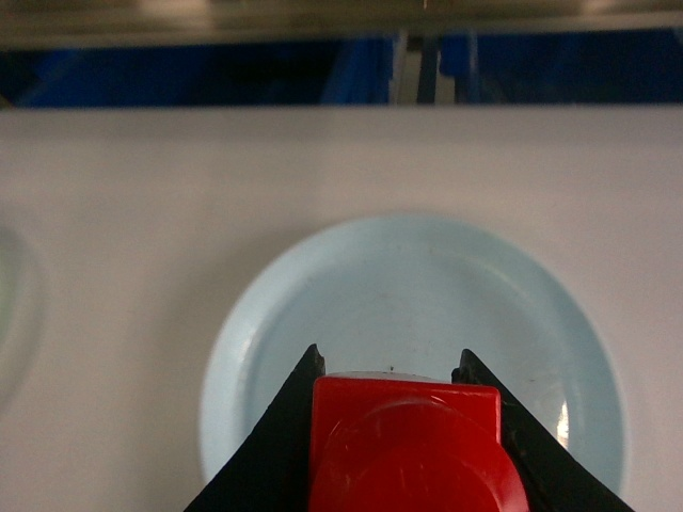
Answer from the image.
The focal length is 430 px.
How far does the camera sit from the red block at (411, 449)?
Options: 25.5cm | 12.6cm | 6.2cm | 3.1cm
6.2cm
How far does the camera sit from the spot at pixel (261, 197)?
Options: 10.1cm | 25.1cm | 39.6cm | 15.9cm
25.1cm
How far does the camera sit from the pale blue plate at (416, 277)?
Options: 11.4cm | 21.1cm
21.1cm
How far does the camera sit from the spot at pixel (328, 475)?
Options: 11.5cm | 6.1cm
6.1cm
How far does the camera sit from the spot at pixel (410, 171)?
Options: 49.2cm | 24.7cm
24.7cm
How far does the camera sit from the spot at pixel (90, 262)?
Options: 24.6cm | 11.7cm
24.6cm
